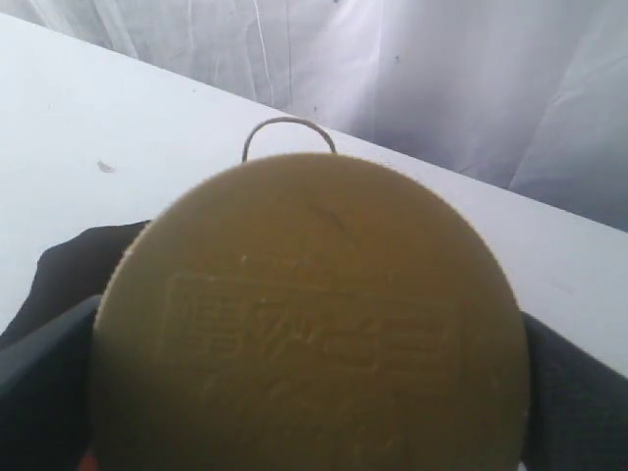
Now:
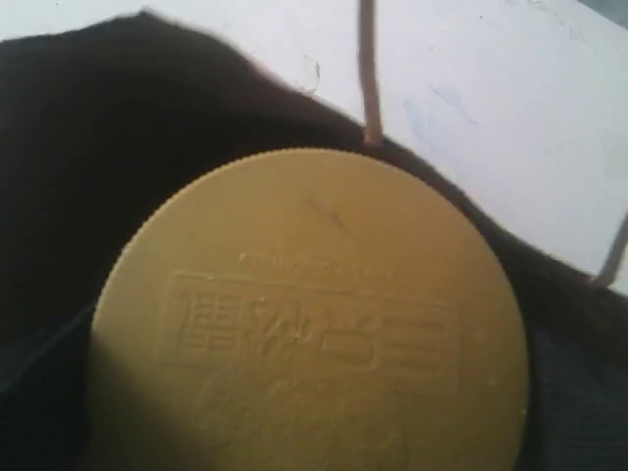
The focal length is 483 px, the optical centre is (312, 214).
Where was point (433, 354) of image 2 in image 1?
moved
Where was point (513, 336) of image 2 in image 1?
moved
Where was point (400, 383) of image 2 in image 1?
moved
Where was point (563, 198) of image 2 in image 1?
hidden
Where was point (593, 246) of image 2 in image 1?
hidden
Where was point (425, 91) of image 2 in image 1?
hidden
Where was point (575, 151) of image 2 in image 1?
hidden
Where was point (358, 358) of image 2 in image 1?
moved
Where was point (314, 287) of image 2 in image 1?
moved
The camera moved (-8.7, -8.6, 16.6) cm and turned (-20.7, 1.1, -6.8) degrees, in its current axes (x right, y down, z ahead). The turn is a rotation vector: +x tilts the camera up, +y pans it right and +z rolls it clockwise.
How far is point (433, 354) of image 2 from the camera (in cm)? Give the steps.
Match in image 1: it moved, so can't triangulate
Depth by eye ≈ 7.7 cm
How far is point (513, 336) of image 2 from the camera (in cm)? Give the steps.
Match in image 1: it moved, so can't triangulate
Depth by eye ≈ 8.1 cm
